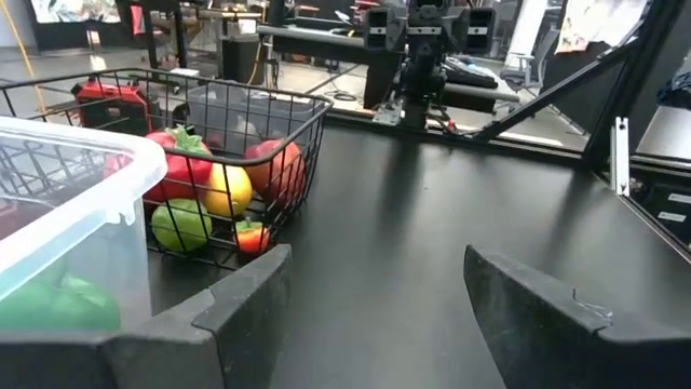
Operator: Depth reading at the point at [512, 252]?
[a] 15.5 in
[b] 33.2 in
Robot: a
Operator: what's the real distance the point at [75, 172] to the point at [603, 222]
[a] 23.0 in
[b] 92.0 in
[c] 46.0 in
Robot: a
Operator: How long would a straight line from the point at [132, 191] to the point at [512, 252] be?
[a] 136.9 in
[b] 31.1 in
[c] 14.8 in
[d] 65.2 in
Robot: c
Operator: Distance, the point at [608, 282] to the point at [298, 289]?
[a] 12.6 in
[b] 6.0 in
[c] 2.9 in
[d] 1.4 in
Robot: a
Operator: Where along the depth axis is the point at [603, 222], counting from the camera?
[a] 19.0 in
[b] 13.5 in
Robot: a
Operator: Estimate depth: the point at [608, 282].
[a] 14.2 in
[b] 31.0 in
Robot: a
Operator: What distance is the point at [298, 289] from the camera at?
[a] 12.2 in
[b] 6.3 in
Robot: a
